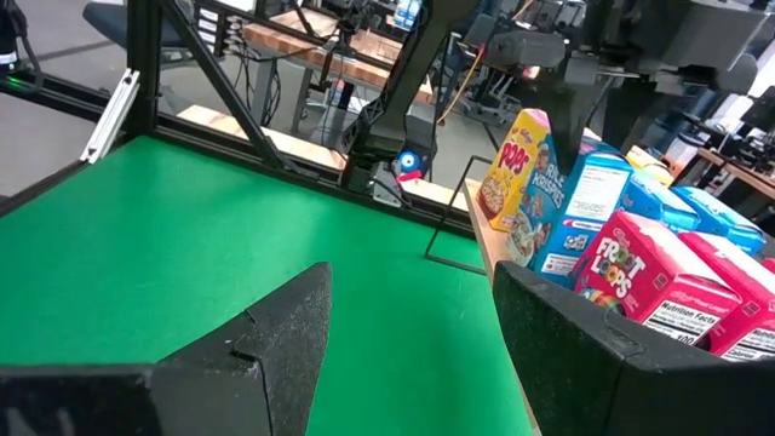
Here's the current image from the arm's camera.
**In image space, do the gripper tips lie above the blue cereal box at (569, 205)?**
No.

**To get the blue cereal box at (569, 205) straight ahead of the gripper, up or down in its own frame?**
Go down.

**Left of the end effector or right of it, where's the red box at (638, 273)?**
Right.

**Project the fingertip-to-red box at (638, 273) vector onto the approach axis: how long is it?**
0.104m forward.

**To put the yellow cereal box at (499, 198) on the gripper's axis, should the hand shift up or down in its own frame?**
You'd move down.

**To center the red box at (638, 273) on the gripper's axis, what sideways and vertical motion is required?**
Move 0.137m right and 0.055m down.

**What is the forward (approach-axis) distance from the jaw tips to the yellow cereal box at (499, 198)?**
Estimated 0.333m.

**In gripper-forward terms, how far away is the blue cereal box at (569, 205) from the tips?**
Roughly 0.193m ahead of the tips.

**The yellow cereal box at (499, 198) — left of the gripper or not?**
No.

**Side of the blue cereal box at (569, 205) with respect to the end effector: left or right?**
Right for the blue cereal box at (569, 205).

